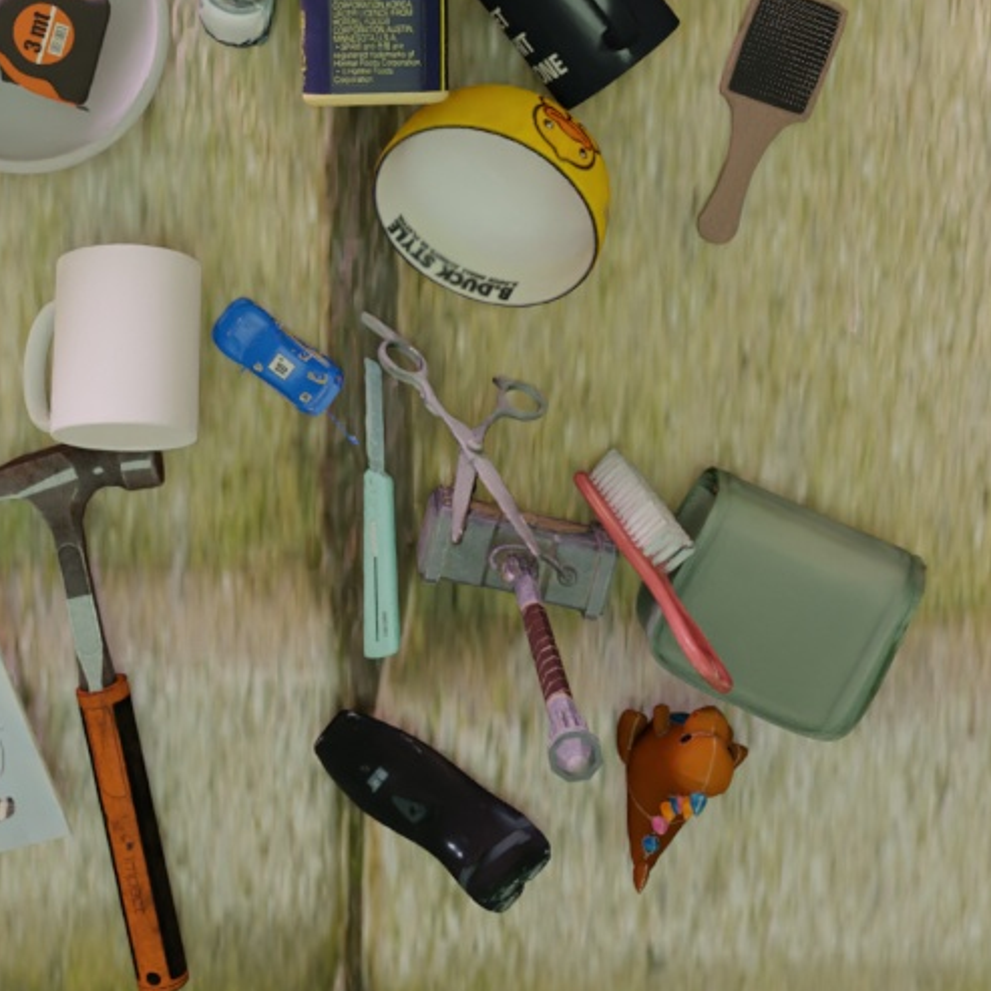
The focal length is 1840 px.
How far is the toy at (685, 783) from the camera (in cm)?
96.6
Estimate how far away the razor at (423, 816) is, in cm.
99.1
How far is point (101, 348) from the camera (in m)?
0.910
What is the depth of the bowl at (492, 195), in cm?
92.0
